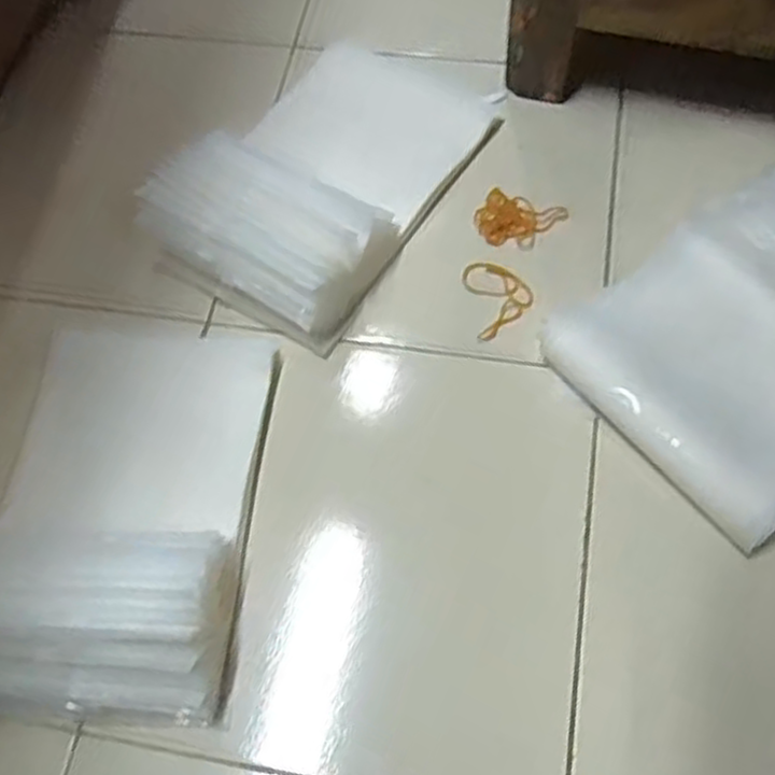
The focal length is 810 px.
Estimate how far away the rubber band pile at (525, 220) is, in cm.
64.4
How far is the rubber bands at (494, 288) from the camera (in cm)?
62.2
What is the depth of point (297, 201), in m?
0.62
